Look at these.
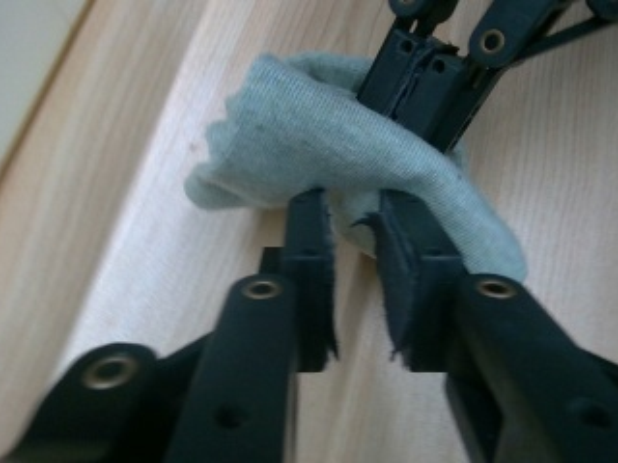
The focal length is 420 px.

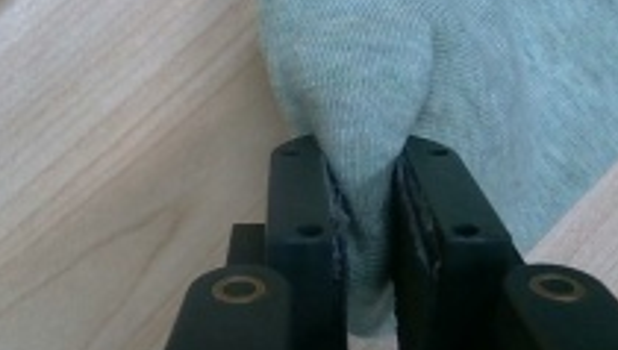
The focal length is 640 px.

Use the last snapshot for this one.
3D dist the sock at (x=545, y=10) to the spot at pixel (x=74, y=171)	9.5 cm
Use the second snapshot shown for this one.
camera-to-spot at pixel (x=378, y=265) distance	10.0 cm
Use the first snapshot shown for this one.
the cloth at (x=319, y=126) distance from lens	8.7 cm
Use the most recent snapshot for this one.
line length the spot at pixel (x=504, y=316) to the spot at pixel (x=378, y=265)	2.9 cm
